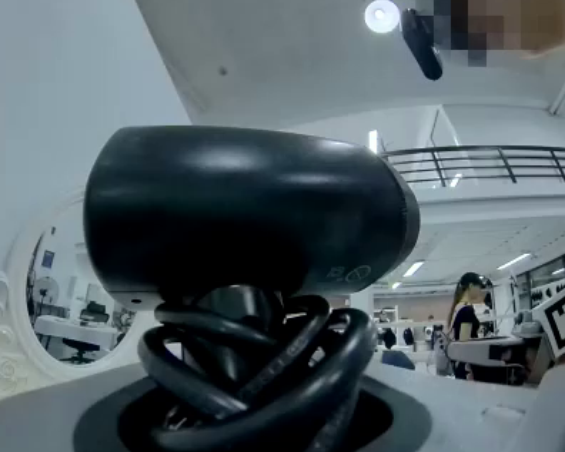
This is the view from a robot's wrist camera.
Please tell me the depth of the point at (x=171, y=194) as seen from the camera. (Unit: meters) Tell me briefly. The camera is separated from the point at (x=171, y=194) by 0.070 m.
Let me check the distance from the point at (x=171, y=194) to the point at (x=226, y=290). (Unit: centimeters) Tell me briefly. From the point at (x=171, y=194) to the point at (x=226, y=290) it is 4.2 cm.
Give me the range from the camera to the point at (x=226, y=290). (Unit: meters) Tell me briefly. From the viewpoint of this photo, the point at (x=226, y=290) is 0.082 m away.
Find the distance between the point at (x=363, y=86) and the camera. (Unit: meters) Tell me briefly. The point at (x=363, y=86) is at a depth of 3.604 m.
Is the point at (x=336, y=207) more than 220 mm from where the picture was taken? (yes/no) no
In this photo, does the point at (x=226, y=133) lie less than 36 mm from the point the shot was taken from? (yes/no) no
